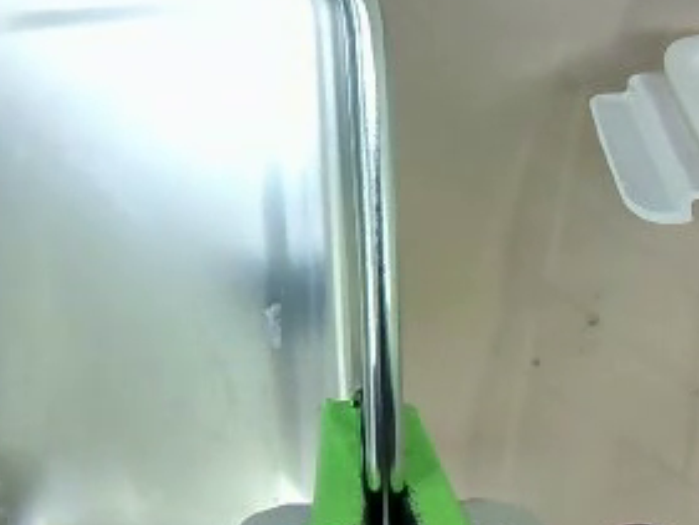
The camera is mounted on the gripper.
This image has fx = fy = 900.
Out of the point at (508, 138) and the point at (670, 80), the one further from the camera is the point at (508, 138).
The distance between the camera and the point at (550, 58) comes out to 0.309 meters.
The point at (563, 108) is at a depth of 0.313 meters.
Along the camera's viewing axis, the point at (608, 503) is 0.347 meters out.
